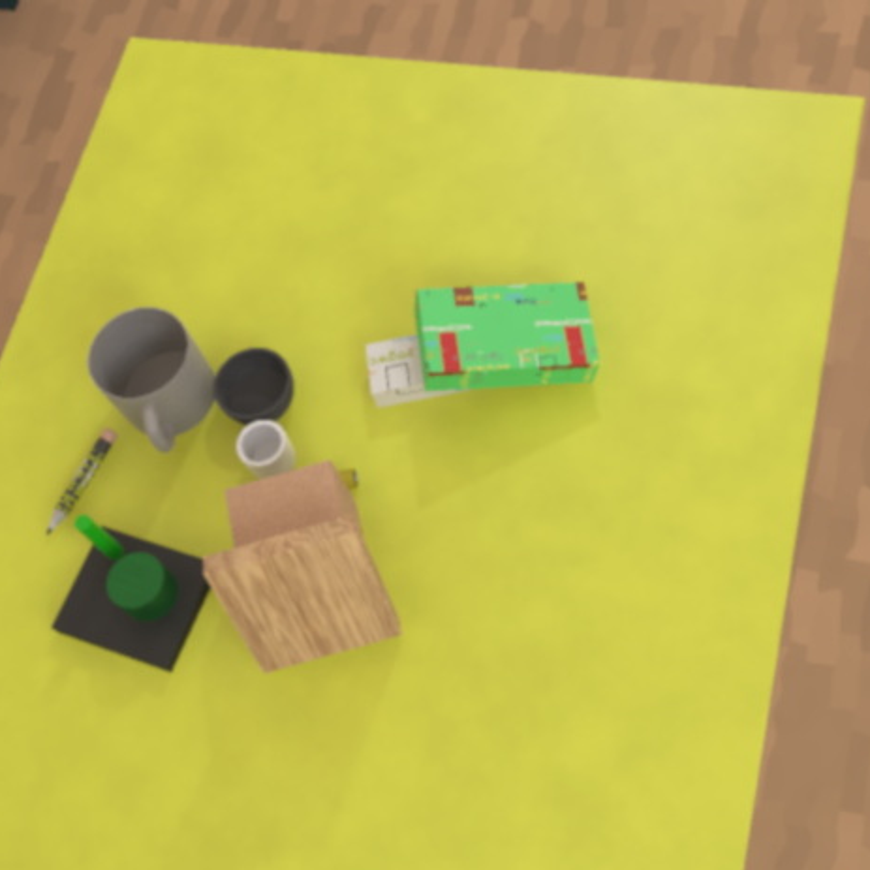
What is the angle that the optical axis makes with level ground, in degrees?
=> 62 degrees
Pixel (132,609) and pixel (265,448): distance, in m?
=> 0.16 meters
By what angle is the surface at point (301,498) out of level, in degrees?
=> 0 degrees
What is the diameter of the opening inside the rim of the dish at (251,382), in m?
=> 0.05 meters
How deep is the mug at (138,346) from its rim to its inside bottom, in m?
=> 0.06 meters
